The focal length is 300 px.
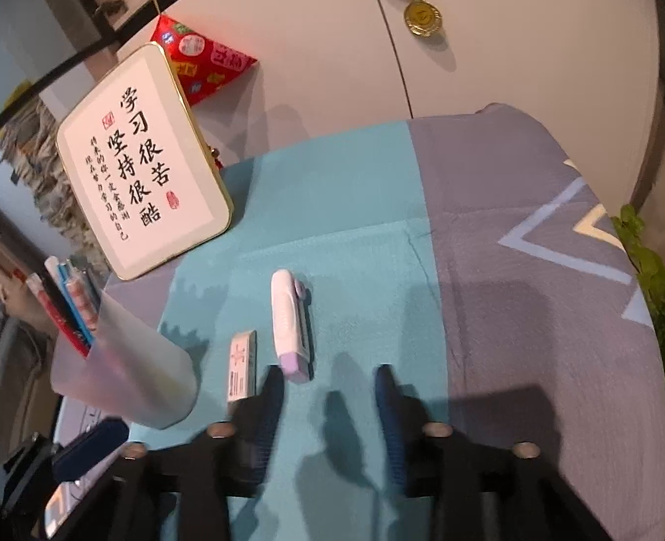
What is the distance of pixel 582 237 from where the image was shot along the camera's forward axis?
0.164m

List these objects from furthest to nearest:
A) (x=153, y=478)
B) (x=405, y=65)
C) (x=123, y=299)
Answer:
1. (x=405, y=65)
2. (x=123, y=299)
3. (x=153, y=478)

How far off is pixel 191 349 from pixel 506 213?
0.271 m

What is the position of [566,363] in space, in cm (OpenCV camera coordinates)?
(13.2, 4.9, 12.6)

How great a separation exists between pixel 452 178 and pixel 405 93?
1.030ft

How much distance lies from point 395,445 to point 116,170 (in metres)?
0.362

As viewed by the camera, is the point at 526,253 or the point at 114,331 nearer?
the point at 114,331

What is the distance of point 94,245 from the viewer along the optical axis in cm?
113.9

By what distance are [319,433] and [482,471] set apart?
0.112m

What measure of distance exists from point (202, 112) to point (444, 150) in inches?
19.68

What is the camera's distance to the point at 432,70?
402 mm

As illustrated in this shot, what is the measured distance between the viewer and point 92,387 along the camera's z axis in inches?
4.90

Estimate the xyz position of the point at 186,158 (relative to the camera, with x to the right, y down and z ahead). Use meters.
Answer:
(-0.145, -0.115, 0.264)

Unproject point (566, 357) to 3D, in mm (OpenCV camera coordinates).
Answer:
(133, 46, 128)

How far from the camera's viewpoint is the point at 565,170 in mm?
204

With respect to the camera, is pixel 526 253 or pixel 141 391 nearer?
pixel 141 391

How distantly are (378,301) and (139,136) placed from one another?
11.47 inches

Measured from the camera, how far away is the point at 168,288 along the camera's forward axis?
0.282 meters

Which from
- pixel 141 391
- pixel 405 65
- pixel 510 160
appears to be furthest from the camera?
pixel 405 65

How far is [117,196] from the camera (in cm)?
27.6

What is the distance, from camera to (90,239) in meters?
1.104

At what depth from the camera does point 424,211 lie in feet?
0.746

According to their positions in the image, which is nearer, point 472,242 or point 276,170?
point 472,242
